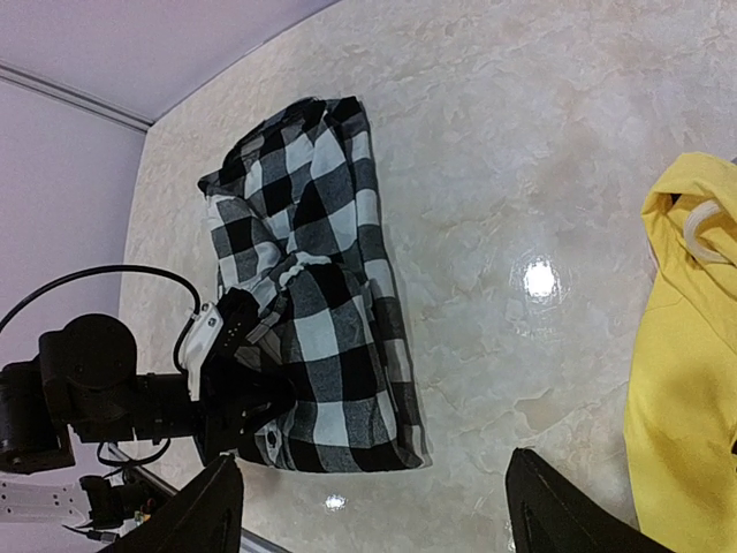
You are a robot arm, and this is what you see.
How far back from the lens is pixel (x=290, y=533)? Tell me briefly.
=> From the lens, pixel (x=290, y=533) is about 364 millimeters away.
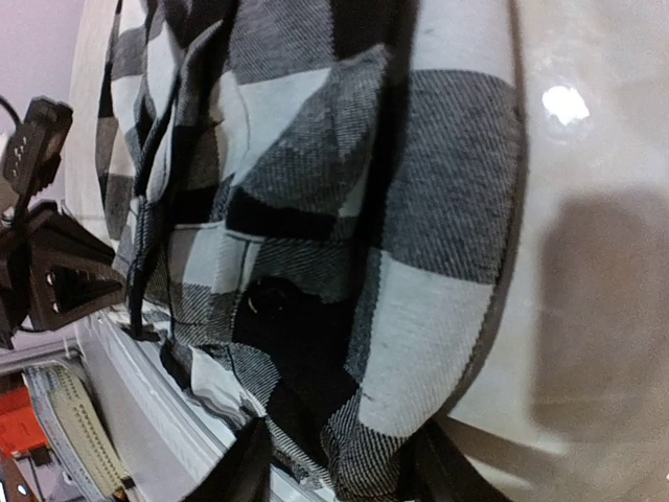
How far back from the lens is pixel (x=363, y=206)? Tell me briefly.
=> From the lens, pixel (x=363, y=206) is about 84 millimeters away.
